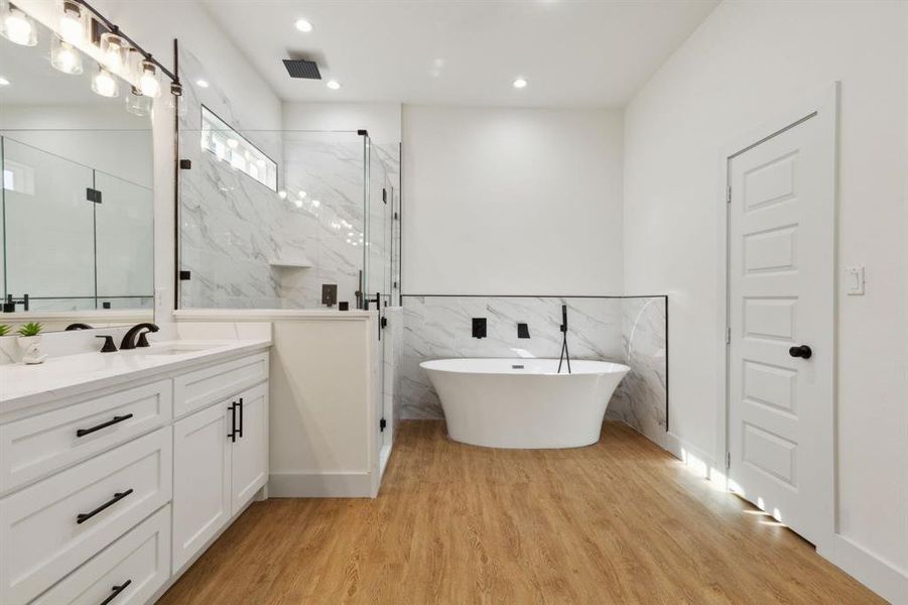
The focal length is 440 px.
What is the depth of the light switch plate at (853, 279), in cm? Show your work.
Endpoints: (855, 266), (855, 296)
Physical size: about 11.6 cm
Size in pixels = 296 - 266 = 30 px
Distance = focal length * physical size / size in pixels = 440 * 11.6 / 30 = 170.1 cm
